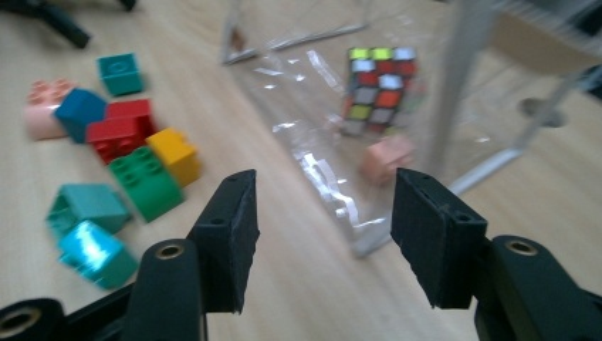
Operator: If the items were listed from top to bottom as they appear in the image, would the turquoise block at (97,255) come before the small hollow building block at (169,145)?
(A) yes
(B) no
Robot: B
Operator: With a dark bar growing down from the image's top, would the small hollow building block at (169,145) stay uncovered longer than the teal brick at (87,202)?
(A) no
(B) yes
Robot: A
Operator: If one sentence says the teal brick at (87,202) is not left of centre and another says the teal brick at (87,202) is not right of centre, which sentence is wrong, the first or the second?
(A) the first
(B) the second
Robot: A
